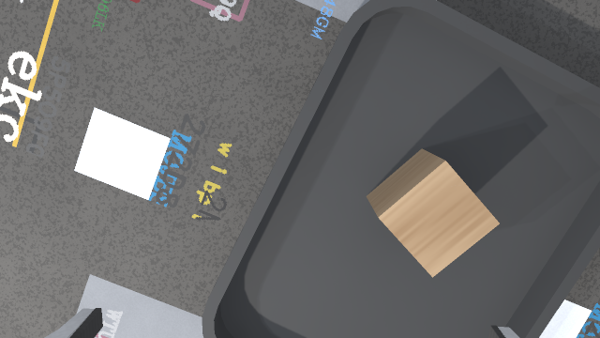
Prompt: hey which is further back, the spot at pixel (231, 87) or the block @ (431, 211)
Response: The spot at pixel (231, 87).

Prompt: What is the depth value of the spot at pixel (134, 49)? In centimeters, please.
Response: ~19.4 centimetres.

Prompt: what depth is the spot at pixel (555, 298) at
In centimeters, please.
Response: ~19.3 centimetres.

Prompt: distance the tray @ (369, 133) and the block @ (431, 211)
In centimeters, please.
Response: ~4.9 centimetres.

Prompt: How far into the scene is the tray @ (369, 133), counting from the camera? In centimeters, please.
Response: ~19.6 centimetres.

Prompt: What's the distance to the spot at pixel (120, 18) from the camera position? In centimeters, please.
Response: ~19.2 centimetres.

Prompt: What is the Euclidean distance between the spot at pixel (134, 49) and the spot at pixel (231, 87)? In centimeters, please.
Response: ~4.8 centimetres.

